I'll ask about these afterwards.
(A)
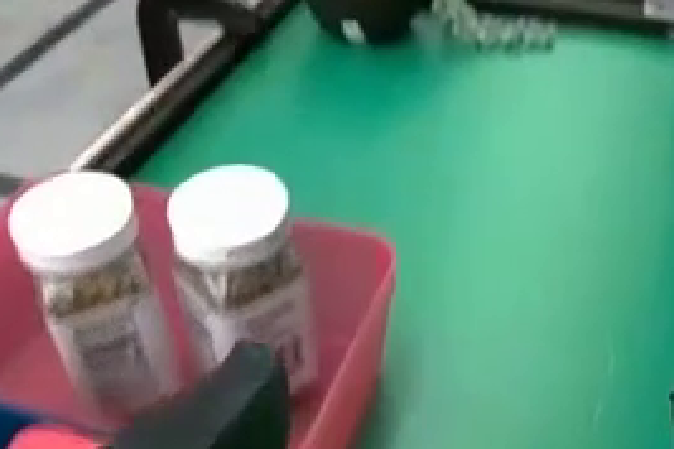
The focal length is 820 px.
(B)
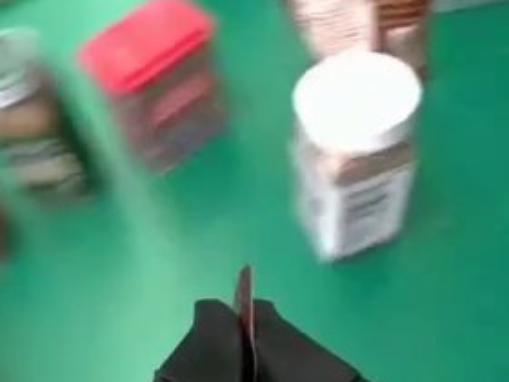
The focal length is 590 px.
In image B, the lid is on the left.
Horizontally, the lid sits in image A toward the left.
